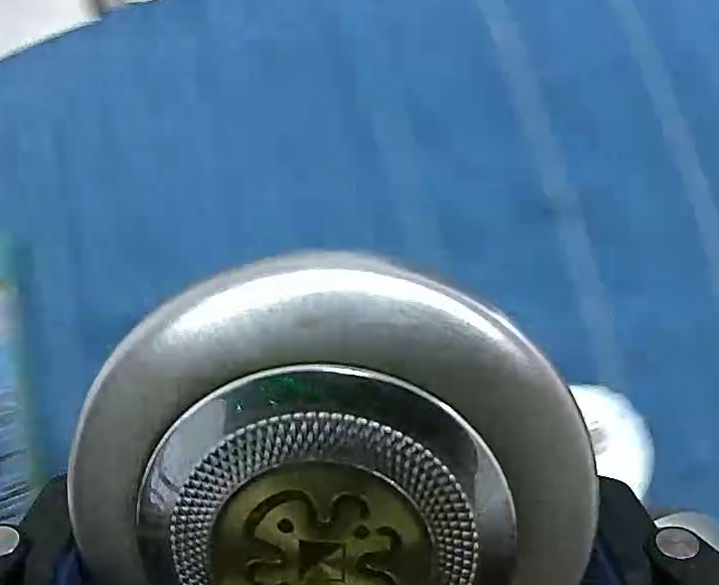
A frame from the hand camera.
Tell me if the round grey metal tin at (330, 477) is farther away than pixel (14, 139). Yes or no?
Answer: no
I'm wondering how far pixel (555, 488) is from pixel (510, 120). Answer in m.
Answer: approx 0.232 m
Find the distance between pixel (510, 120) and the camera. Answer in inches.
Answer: 10.8 in or so.
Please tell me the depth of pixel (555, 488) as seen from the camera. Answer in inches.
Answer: It's 2.9 in away.
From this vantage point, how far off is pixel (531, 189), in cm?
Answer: I'd say 27.1 cm.
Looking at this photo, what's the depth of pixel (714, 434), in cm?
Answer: Roughly 24.6 cm.
